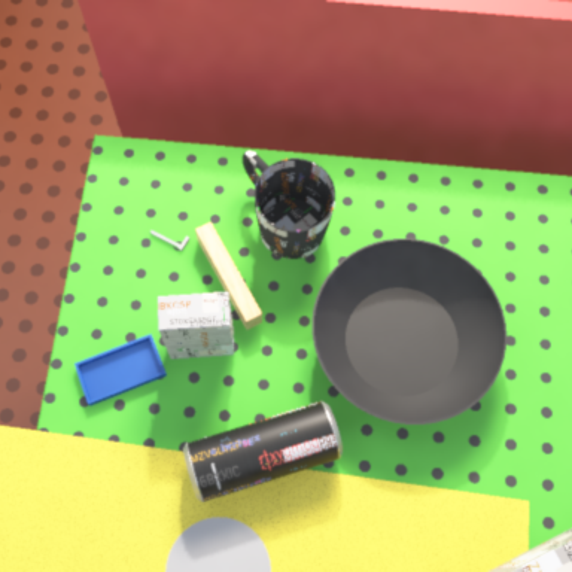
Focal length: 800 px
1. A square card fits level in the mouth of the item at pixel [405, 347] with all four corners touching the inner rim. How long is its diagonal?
17.4 cm
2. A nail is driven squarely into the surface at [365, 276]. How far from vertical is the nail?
46°
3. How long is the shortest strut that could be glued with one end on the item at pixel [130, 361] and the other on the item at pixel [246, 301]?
8.4 cm
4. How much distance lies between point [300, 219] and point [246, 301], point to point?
11.2 cm
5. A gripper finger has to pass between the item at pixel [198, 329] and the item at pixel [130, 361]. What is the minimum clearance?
0.9 cm
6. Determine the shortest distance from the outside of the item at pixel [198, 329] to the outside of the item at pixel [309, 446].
7.3 cm
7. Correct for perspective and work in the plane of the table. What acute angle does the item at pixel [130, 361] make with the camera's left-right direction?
23°
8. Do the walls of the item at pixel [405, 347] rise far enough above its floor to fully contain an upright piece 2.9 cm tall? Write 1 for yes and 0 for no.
1
